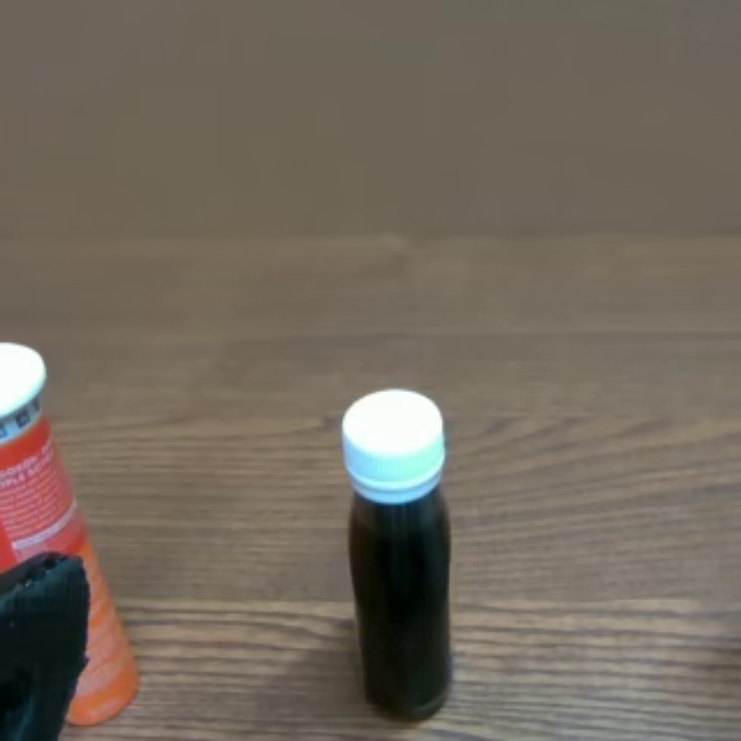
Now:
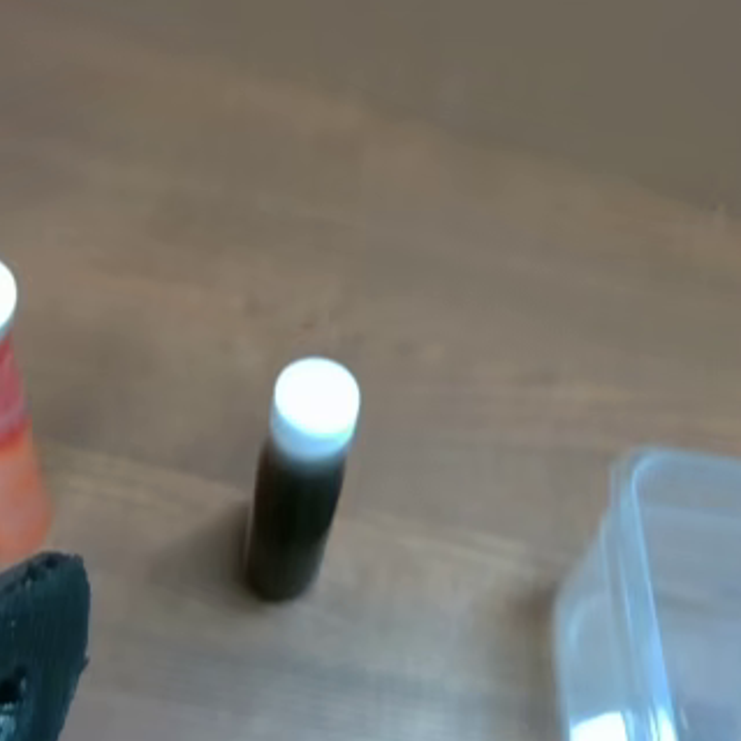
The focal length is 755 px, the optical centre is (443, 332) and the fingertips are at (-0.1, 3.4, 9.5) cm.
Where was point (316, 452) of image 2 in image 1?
[404, 488]
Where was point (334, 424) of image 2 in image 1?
[417, 447]
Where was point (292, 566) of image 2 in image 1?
[414, 658]
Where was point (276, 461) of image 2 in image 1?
[362, 511]
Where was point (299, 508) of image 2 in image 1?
[399, 557]
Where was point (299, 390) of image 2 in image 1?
[370, 418]
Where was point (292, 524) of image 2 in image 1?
[397, 583]
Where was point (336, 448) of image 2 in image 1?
[428, 479]
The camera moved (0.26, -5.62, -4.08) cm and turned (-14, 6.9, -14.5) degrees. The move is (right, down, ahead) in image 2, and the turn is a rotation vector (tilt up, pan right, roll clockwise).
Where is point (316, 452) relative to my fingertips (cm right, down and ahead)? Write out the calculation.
In image 1: (404, 488)
Lens distortion: small
Corrected for the turn = (404, 488) rotated by (14, -6.9, 14.5) degrees = (299, 278)
Disparity in y = 278 - 452 = -174 px
Pixels from centre = 278 - 332 = -54 px
Depth = (focal length * move down - pixels from centre * move ahead) / disparity = (755 * (-5.62) - (-54) * (-4.08)) / (-174) = (-4243.1 - 220.32) / (-174) = -4463.42 / (-174) = 25.7 cm
Right of the camera = (x - centre x) * depth / focal length = (316 - 443) * 25.7 / 755 = -4.3 cm
Down from the camera = (y - centre y) * depth / focal length = (452 - 332) * 25.7 / 755 = 4.1 cm
Offset = (right, down, depth) - fingertips = (-4.3, 4.1, 25.7) - (-0.1, 3.4, 9.5) = (-4.2, 0.7, 16.2) cm
Is that point where the fingertips would close? no
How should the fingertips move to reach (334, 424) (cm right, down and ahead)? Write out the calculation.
In image 1: (417, 447)
Lens distortion: small
Corrected for the turn = (417, 447) rotated by (14, -6.9, 14.5) degrees = (321, 242)
Disparity in y = 242 - 424 = -182 px
Pixels from centre = 242 - 332 = -90 px
Depth = (focal length * move down - pixels from centre * move ahead) / disparity = (755 * (-5.62) - (-90) * (-4.08)) / (-182) = (-4243.1 - 367.2) / (-182) = -4610.3 / (-182) = 25.3 cm
Right of the camera = (x - centre x) * depth / focal length = (334 - 443) * 25.3 / 755 = -3.7 cm
Down from the camera = (y - centre y) * depth / focal length = (424 - 332) * 25.3 / 755 = 3.1 cm
Offset = (right, down, depth) - fingertips = (-3.7, 3.1, 25.3) - (-0.1, 3.4, 9.5) = (-3.6, -0.3, 15.8) cm
Is that point where the fingertips would close? no
